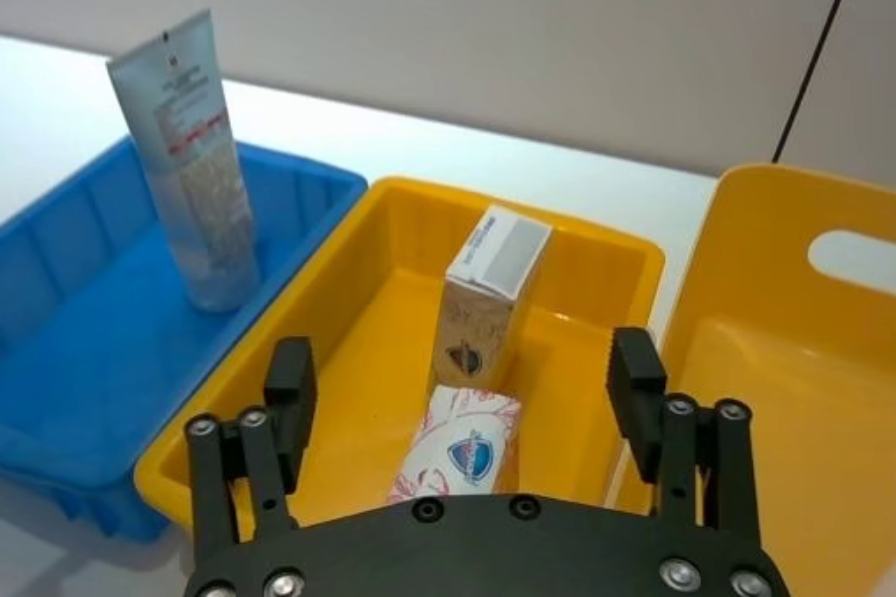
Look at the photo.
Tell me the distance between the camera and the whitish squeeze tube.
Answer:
35.0 cm
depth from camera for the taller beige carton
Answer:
32.1 cm
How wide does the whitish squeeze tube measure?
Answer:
4.7 cm
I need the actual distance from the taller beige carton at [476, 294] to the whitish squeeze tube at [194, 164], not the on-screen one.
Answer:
15.8 cm
